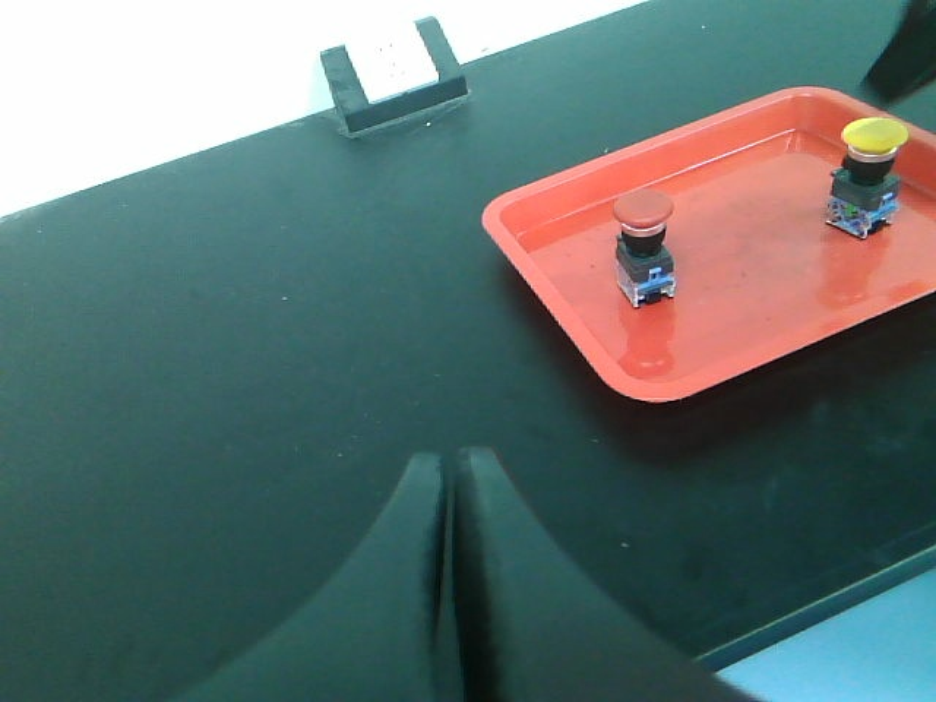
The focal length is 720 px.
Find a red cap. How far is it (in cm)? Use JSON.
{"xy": [645, 208], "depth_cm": 47.0}
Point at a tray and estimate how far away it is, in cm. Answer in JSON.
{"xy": [775, 281], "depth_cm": 50.2}
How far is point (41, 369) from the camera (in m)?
0.597
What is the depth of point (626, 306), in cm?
51.4
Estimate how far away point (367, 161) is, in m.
0.765
